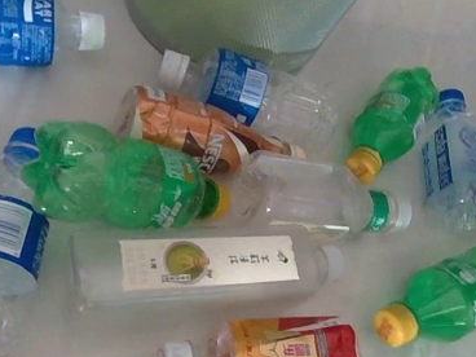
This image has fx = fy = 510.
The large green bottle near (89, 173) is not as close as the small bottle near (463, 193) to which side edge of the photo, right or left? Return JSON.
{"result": "right"}

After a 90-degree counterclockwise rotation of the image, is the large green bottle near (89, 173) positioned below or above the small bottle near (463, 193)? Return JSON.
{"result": "below"}

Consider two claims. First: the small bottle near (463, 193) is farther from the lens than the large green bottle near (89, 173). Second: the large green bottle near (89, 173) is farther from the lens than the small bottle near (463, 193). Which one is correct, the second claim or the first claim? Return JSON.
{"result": "the first claim"}

